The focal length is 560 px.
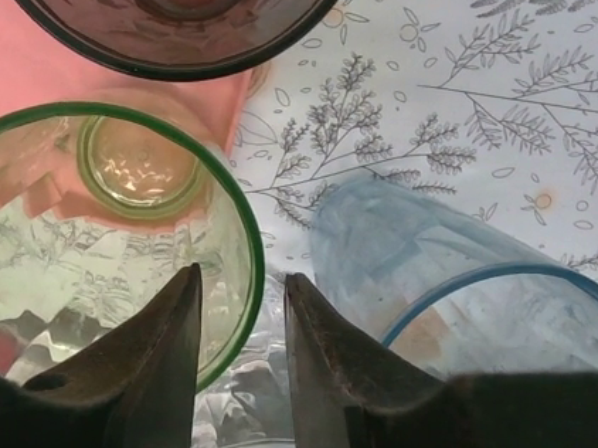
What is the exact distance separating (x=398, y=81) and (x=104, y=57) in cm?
18.3

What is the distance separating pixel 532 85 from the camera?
0.281 m

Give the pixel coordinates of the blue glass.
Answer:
(459, 285)

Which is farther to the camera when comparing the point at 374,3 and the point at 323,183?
the point at 323,183

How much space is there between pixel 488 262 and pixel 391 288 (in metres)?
0.028

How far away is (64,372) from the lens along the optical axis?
0.258 feet

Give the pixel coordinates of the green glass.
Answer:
(7, 258)

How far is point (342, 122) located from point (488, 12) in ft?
0.276

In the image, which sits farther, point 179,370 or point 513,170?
point 513,170

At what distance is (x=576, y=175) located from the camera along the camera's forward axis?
302mm

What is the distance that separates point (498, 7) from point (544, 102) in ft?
0.176

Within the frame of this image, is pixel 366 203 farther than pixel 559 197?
No

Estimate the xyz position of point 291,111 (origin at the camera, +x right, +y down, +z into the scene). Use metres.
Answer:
(-0.004, -0.054, 0.265)

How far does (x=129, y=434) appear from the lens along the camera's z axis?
61 millimetres

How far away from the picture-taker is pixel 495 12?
0.871 ft

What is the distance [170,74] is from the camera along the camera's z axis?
0.387 ft

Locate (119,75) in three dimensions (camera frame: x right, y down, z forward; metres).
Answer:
(-0.081, -0.067, 0.243)

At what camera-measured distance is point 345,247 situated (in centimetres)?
22.3

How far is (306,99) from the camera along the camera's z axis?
0.265 m
